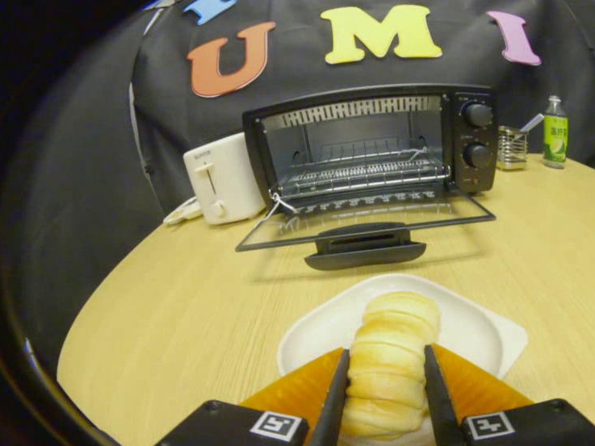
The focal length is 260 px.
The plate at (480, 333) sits 12.5 centimeters from the camera.
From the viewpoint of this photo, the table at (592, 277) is 10.9 centimeters away.
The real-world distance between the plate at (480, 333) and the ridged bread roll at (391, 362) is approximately 7.9 centimeters.
